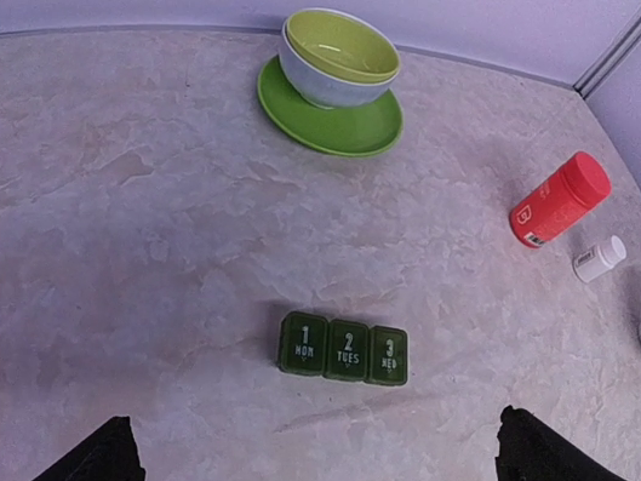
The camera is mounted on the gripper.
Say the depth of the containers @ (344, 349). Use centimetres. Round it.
27

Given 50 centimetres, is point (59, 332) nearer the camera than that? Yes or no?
yes

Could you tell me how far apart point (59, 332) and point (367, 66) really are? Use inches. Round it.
14

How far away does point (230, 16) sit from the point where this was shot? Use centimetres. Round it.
45

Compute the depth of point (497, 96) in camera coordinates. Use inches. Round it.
22

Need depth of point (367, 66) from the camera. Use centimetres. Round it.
41

